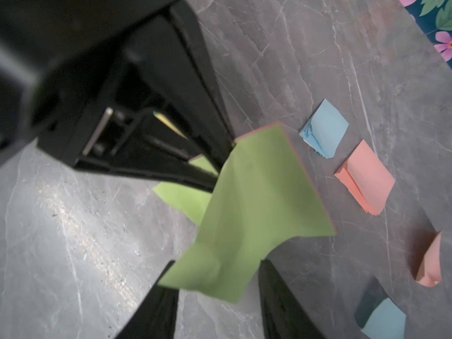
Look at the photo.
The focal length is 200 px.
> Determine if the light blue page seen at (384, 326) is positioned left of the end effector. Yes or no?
No.
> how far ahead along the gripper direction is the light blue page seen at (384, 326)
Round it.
About 7 cm.
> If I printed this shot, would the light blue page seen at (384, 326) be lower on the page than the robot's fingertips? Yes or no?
Yes.
